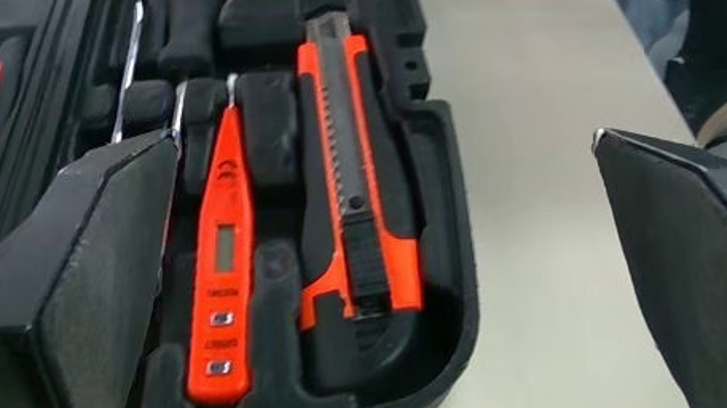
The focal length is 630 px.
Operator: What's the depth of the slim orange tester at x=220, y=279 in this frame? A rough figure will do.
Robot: 19 centimetres
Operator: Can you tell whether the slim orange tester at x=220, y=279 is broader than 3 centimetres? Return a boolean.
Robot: false
